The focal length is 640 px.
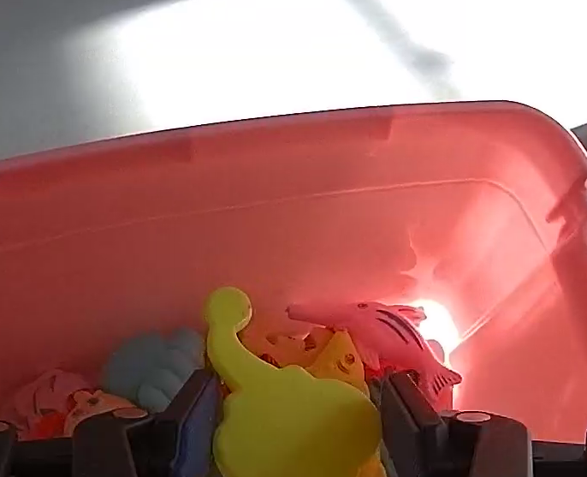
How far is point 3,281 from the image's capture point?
0.226 metres

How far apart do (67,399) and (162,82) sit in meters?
0.240

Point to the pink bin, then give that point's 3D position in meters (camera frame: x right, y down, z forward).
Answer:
(198,214), at (-0.034, -0.009, 0.230)

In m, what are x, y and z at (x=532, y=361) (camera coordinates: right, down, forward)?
(0.097, 0.050, 0.245)

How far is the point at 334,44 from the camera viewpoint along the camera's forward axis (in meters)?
0.464

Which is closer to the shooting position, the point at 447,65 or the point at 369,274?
the point at 369,274

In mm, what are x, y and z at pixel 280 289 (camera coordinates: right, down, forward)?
(-6, 23, 291)

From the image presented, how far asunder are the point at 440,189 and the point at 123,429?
0.186 meters

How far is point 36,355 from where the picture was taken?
0.883 feet

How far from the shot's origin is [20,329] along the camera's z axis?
25.2 cm

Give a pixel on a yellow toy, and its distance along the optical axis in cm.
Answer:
(297,428), 13.4 cm

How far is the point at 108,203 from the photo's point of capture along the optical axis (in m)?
0.213

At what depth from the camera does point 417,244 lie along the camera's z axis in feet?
0.930

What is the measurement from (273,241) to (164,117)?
0.632ft

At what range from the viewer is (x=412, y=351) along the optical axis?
0.303 metres

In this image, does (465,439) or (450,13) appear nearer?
(465,439)

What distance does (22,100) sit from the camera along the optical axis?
0.411 m

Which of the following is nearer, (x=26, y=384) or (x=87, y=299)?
(x=87, y=299)
